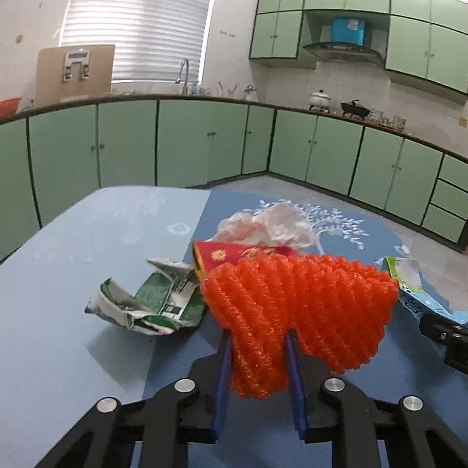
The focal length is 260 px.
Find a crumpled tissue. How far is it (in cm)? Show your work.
Location: (271, 228)
Edges: (225, 218), (313, 228)
Apparent size = √((313 - 225)² + (228 - 218)²) = 89 px
True size ≈ 8.0 cm
Depth = focal length × true size / apparent size = 260 × 8.0 / 89 = 23.4 cm
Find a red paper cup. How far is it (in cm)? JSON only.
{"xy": [225, 253], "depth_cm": 20.8}
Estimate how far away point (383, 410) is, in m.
0.067
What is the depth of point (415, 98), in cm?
177.5
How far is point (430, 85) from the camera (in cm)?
143.6
